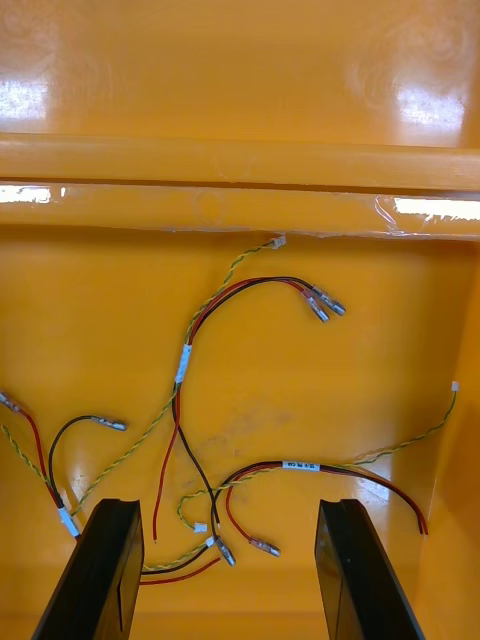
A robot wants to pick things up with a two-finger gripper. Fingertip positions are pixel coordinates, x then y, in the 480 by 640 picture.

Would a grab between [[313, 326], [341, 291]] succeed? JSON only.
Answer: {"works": true}

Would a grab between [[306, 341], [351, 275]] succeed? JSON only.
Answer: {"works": true}

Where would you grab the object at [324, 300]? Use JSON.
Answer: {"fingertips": [[303, 344], [346, 266]]}

